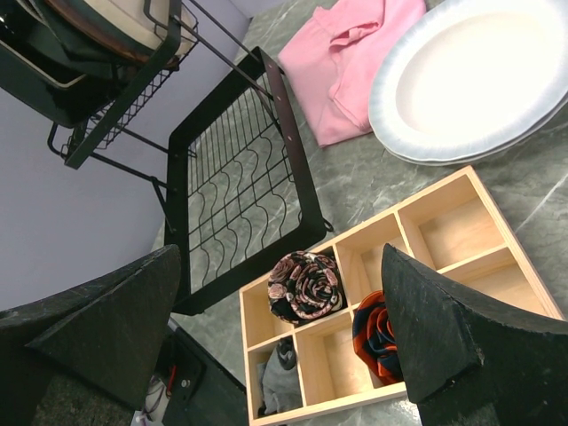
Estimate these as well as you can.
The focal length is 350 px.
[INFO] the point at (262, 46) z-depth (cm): 77
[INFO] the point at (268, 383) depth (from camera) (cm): 38
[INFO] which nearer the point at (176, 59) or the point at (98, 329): point at (98, 329)
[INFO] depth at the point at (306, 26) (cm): 65
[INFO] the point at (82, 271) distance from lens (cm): 74
